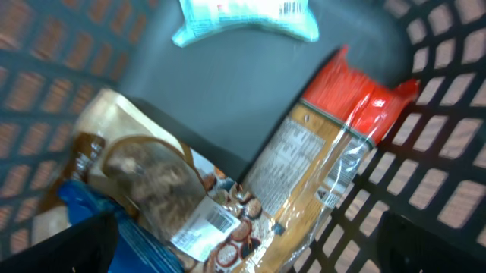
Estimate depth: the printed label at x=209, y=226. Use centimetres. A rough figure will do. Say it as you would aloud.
twenty-one centimetres
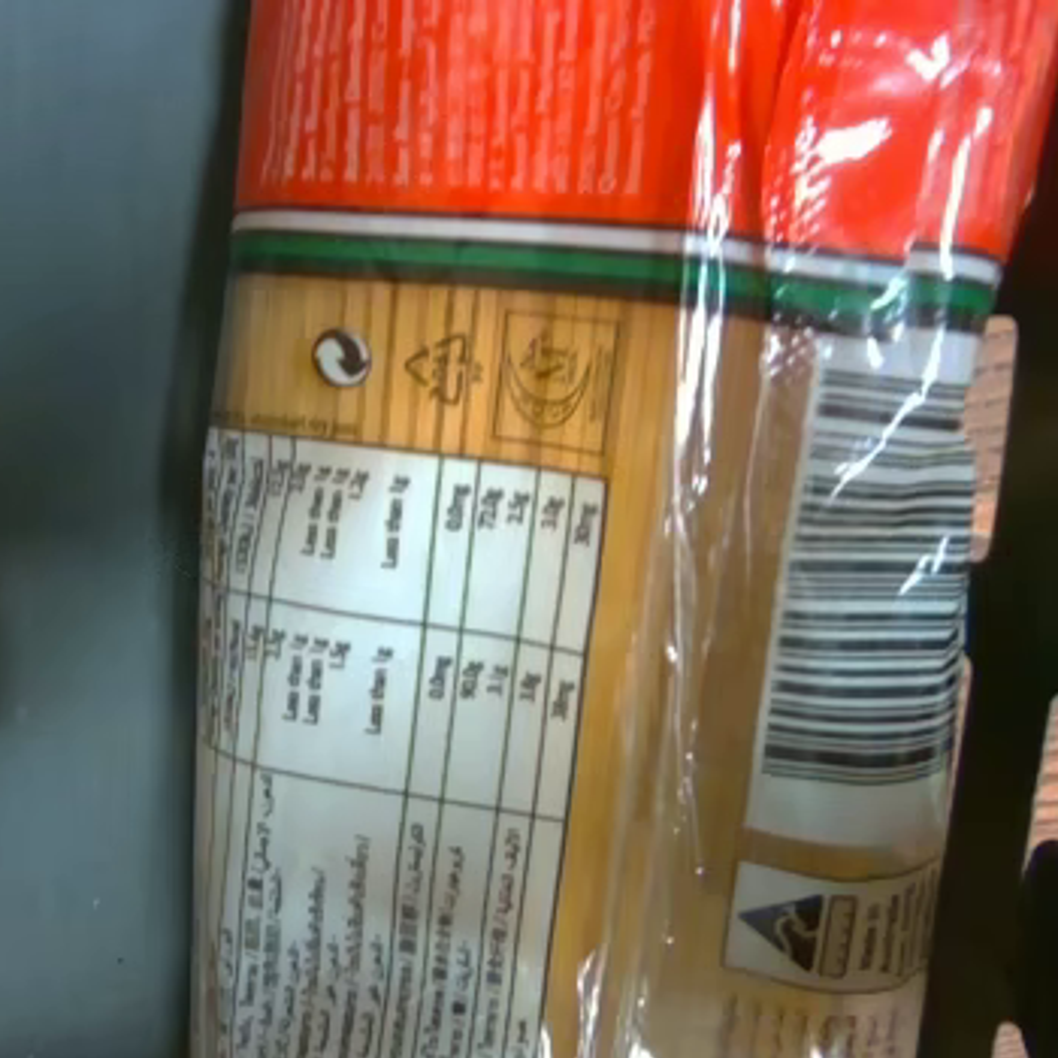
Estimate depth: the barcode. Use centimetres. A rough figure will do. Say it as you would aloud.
eight centimetres
